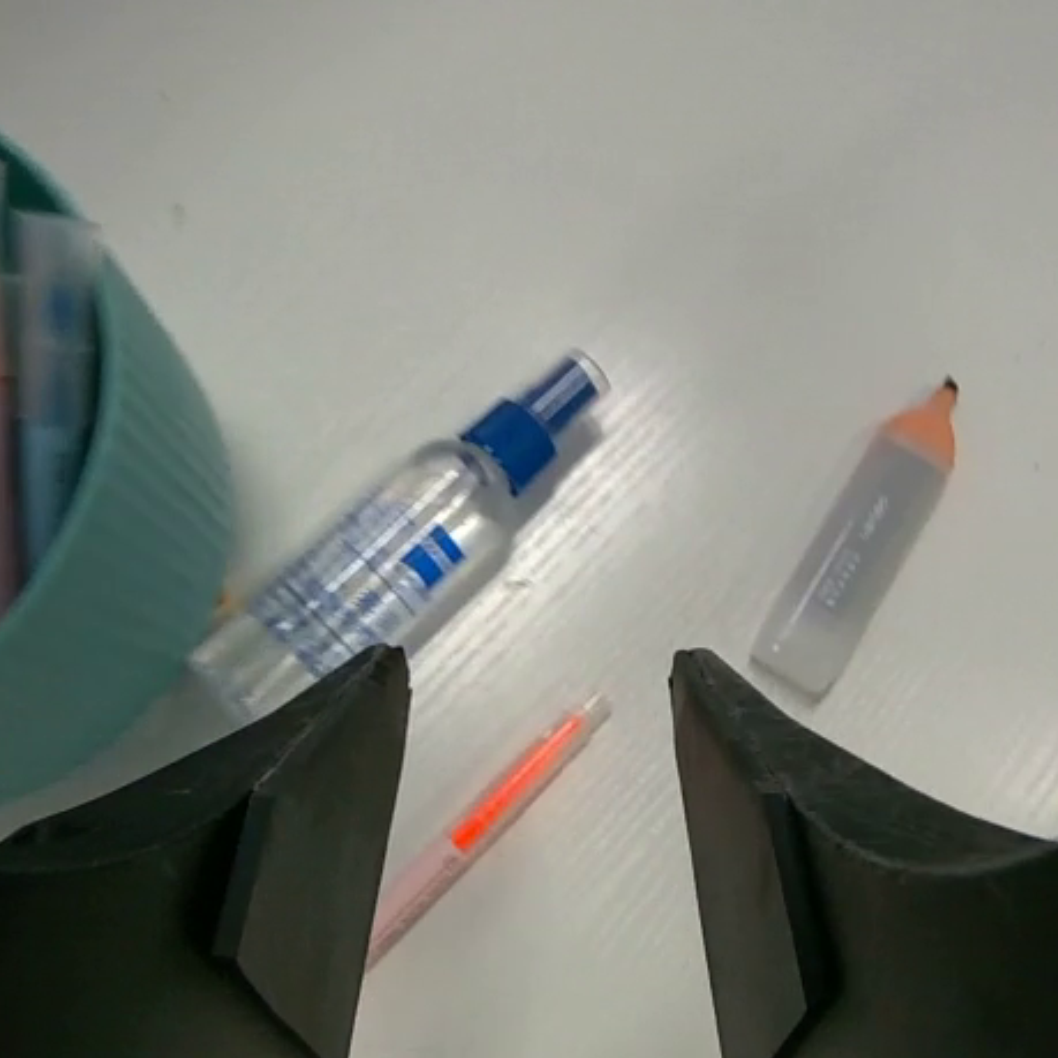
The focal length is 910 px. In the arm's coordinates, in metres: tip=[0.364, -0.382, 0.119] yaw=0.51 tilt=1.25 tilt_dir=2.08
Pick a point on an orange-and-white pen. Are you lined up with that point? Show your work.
Orange-and-white pen: at (448, 858)
Where the gripper would land if lowered straight down: (541, 753)
Gap right in the picture ≈ -0.023 m
Gap up in the picture ≈ -0.026 m
Picture right, in the arm's axes = (cos(yaw), sin(yaw)) = (cos(0.51), sin(0.51)) = (0.873, 0.488)
Picture up, in the arm's axes = (-sin(yaw), cos(yaw)) = (-0.488, 0.873)
Move = gap right * picture right + gap up * picture up = -0.023 * (0.873, 0.488) + (-0.026) * (-0.488, 0.873) = (-0.007, -0.034) m
Goal = tip + move = (0.364, -0.382) + (-0.007, -0.034) = (0.357, -0.416) m
Distance to move = sqrt((-0.007)^2 + (-0.034)^2) = 0.035 m
Lined up (within 0.02 m)? 0.035 >= 0.02, so no
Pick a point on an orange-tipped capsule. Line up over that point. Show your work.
Orange-tipped capsule: at (830, 598)
Where the gripper would land if lowered straight down: (541, 753)
Gap right in the picture ≈ 0.079 m
Gap up in the picture ≈ 0.041 m
Picture right, in the arm's axes = (cos(yaw), sin(yaw)) = (cos(0.51), sin(0.51)) = (0.873, 0.488)
Picture up, in the arm's axes = (-sin(yaw), cos(yaw)) = (-0.488, 0.873)
Move = gap right * picture right + gap up * picture up = 0.079 * (0.873, 0.488) + 0.041 * (-0.488, 0.873) = (0.049, 0.074) m
Goal = tip + move = (0.364, -0.382) + (0.049, 0.074) = (0.413, -0.308) m
Distance to move = sqrt(0.049^2 + 0.074^2) = 0.089 m
Lined up to begin with (within 0.02 m)? 0.089 >= 0.02, so no
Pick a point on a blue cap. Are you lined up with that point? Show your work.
Blue cap: at (519, 432)
Where the gripper would land if lowered straight down: (541, 753)
Gap right in the picture ≈ -0.006 m
Gap up in the picture ≈ 0.079 m
Picture right, in the arm's axes = (cos(yaw), sin(yaw)) = (cos(0.51), sin(0.51)) = (0.873, 0.488)
Picture up, in the arm's axes = (-sin(yaw), cos(yaw)) = (-0.488, 0.873)
Move = gap right * picture right + gap up * picture up = -0.006 * (0.873, 0.488) + 0.079 * (-0.488, 0.873) = (-0.044, 0.066) m
Goal = tip + move = (0.364, -0.382) + (-0.044, 0.066) = (0.320, -0.316) m
Distance to move = sqrt((-0.044)^2 + 0.066^2) = 0.079 m
Lined up (within 0.02 m)? 0.079 >= 0.02, so no
